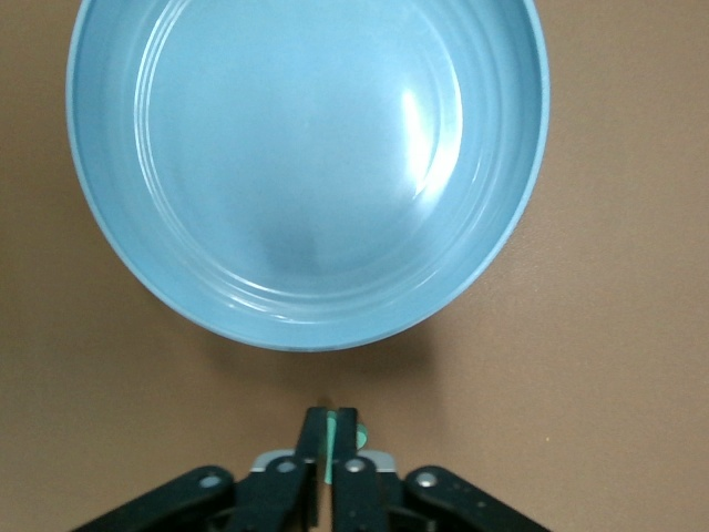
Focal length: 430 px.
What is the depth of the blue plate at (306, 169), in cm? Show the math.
True span ~ 18.9 cm
Edge pixels: (79, 175), (536, 175)
Span in the image = 536 - 79 = 457 px
Depth = focal length * true span / span in the image = 430 * 18.9 / 457 = 17.8 cm
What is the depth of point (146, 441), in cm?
22.7
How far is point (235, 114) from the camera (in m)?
0.195
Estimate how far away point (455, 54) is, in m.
0.181
